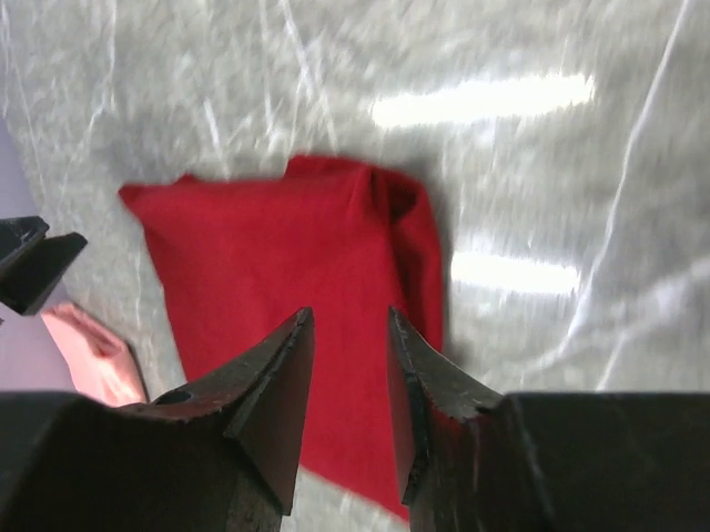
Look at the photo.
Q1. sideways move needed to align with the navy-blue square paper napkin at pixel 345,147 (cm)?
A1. I can't tell, because I don't see any navy-blue square paper napkin.

